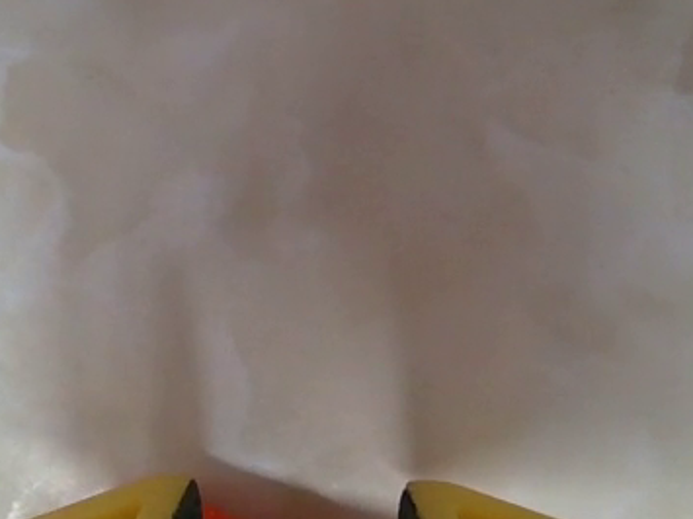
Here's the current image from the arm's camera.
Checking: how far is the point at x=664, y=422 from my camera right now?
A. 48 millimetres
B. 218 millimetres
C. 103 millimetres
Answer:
C. 103 millimetres
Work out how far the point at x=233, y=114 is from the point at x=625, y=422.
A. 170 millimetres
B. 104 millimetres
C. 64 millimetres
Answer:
C. 64 millimetres
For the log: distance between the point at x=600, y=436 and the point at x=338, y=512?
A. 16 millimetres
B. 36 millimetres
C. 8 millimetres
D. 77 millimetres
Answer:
B. 36 millimetres
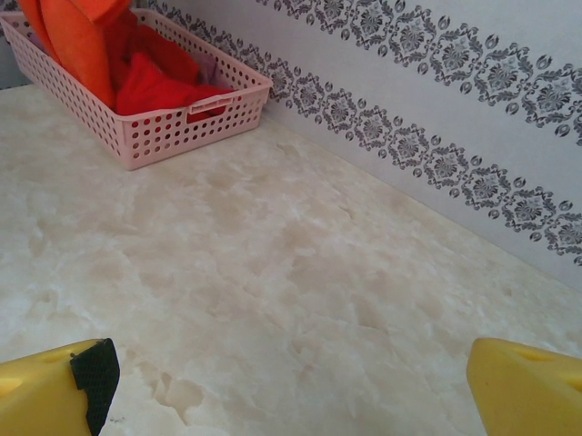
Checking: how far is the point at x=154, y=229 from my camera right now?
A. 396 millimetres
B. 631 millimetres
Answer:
A. 396 millimetres
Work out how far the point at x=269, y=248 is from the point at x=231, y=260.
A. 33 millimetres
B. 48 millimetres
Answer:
B. 48 millimetres
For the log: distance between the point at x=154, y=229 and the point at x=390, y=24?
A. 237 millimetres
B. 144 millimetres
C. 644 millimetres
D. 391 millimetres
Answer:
D. 391 millimetres
